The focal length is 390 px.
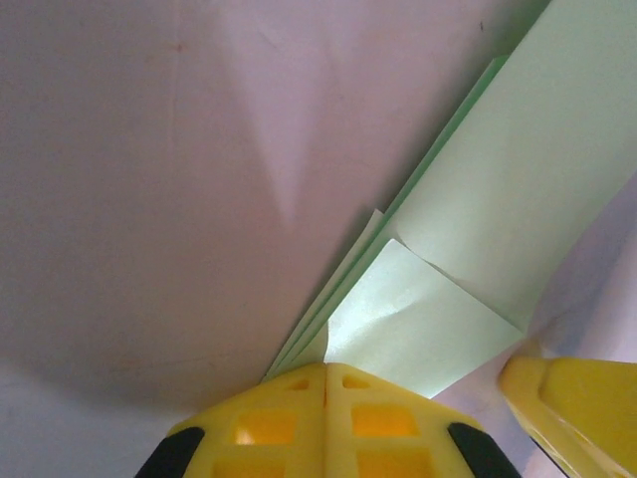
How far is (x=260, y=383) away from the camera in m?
0.083

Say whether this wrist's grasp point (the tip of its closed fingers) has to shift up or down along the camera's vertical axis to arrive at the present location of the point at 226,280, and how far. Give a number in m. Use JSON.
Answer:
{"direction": "up", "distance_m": 0.027}

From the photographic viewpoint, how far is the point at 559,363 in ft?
0.367

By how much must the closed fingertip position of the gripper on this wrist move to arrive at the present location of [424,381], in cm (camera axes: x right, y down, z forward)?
(2.9, 0.7, 2.0)

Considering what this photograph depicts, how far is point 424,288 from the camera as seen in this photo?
3.78 inches

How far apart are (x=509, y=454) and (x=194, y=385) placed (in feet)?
0.584

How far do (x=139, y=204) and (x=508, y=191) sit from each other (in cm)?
8.9

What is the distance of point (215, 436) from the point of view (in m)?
0.061

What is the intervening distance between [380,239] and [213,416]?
0.155 feet

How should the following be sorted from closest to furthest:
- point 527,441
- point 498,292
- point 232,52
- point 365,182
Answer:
point 232,52 → point 365,182 → point 498,292 → point 527,441

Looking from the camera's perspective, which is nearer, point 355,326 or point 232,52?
point 232,52

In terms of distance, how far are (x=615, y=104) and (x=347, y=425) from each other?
0.119 m

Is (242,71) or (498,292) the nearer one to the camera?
(242,71)

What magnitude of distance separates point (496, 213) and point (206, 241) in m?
0.075

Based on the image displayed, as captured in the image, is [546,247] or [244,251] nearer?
[244,251]

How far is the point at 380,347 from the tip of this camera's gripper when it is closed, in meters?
0.016

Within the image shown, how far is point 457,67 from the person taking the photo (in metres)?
0.084

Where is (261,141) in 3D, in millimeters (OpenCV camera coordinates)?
(-10, -16, 65)

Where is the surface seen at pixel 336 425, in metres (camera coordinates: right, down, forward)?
(0.003, 0.030, 0.063)

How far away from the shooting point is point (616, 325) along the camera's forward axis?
0.214 m

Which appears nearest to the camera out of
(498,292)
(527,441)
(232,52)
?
(232,52)

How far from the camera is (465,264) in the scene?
4.02 inches

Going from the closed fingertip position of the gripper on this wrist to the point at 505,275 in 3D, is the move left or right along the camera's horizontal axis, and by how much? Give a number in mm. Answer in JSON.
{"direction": "right", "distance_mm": 53}

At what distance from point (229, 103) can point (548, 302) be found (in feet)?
0.479

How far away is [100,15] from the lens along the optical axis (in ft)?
0.157

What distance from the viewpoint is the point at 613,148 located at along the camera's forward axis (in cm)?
12.1

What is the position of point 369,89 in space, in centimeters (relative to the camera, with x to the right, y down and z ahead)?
(1.0, -2.8, 7.3)
